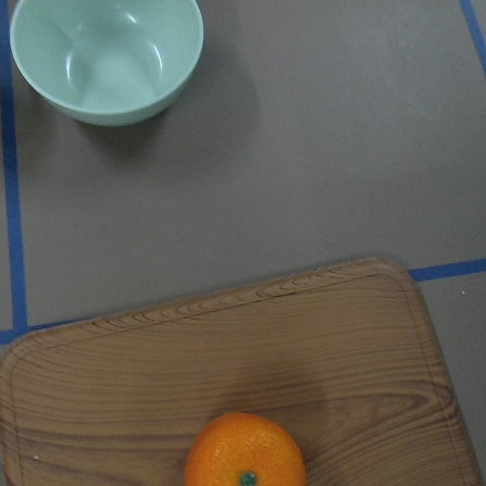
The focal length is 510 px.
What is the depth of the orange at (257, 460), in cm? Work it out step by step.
Physical span ≈ 6.7 cm
Edge pixels: (187, 460), (302, 460)
Span in pixels = 302 − 187 = 115 px
Depth = focal length × physical span ÷ span in pixels = 510 × 6.7 ÷ 115 = 29.7 cm
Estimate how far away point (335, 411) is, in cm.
34.4
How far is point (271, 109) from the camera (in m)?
0.42
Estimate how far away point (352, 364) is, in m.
0.35
